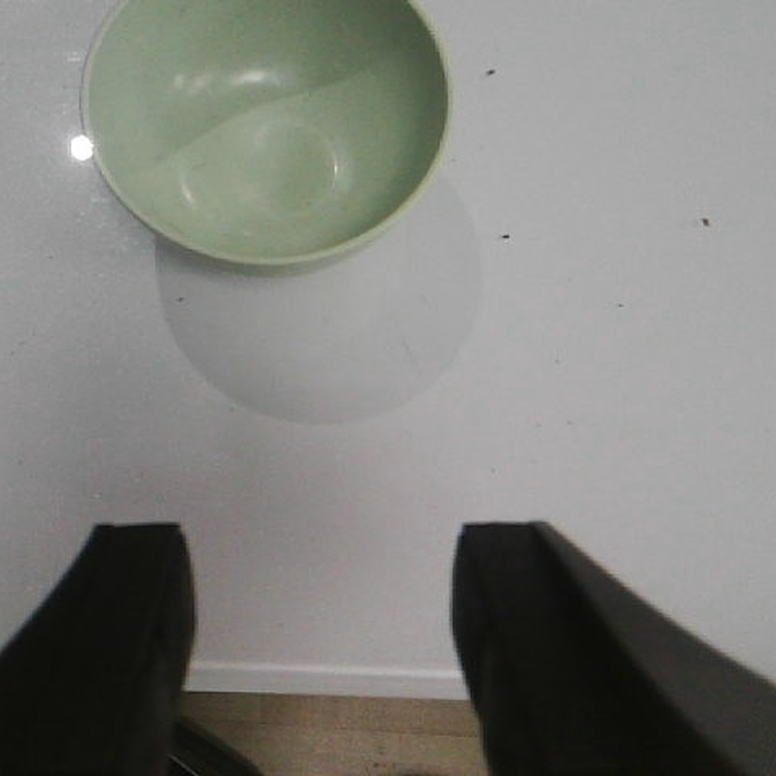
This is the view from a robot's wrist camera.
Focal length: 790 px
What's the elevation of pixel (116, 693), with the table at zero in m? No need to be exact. 0.22 m
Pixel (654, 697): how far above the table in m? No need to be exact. 0.23 m
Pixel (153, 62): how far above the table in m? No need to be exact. 0.03 m
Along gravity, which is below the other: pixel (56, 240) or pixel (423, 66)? pixel (56, 240)
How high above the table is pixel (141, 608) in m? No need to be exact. 0.21 m
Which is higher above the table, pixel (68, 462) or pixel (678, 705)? pixel (678, 705)
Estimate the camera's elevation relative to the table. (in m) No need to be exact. 0.31 m
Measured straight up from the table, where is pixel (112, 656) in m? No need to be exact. 0.22 m
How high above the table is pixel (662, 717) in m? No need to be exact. 0.23 m
